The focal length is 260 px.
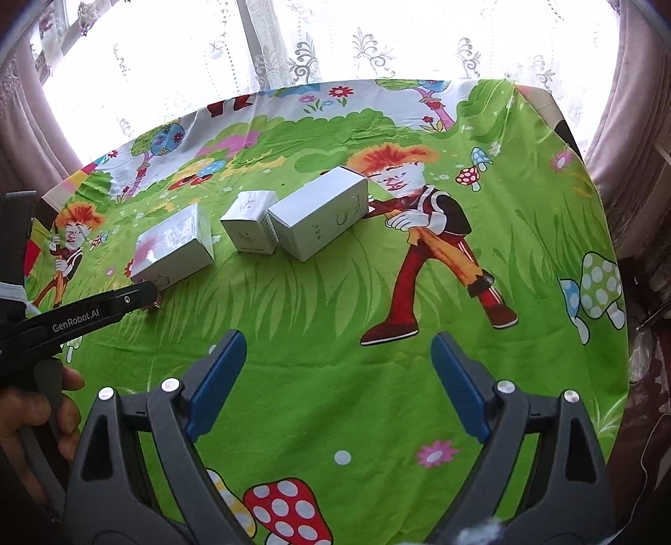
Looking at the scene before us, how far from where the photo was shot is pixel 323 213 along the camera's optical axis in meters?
0.199

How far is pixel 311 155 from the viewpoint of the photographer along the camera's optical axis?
0.326m

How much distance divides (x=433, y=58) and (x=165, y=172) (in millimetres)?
576

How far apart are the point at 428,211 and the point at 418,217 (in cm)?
1.6

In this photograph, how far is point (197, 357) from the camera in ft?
0.558

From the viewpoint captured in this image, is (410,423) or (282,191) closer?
(410,423)

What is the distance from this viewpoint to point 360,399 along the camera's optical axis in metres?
0.142

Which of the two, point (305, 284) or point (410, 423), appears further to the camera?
point (305, 284)

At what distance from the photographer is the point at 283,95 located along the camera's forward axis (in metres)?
0.414

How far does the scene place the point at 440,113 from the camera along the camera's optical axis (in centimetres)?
33.9

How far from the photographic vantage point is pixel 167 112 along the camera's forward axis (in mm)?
460

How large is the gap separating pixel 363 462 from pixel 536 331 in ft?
0.489

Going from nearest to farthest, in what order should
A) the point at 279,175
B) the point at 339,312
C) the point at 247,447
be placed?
the point at 247,447, the point at 339,312, the point at 279,175

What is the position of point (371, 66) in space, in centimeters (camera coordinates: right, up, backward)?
(6.3, 37.8, -39.8)

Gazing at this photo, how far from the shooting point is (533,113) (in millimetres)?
169

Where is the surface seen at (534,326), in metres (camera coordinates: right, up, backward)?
(0.145, -0.049, -0.147)

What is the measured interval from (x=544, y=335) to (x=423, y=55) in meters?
0.512
